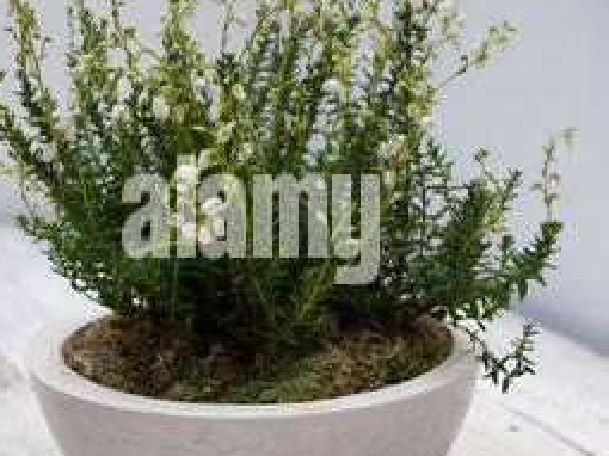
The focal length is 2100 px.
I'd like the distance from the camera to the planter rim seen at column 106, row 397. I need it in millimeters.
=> 1292 millimeters
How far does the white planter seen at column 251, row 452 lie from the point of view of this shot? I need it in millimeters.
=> 1269 millimeters
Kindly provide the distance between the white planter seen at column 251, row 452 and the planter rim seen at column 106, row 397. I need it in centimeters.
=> 9.8 centimeters
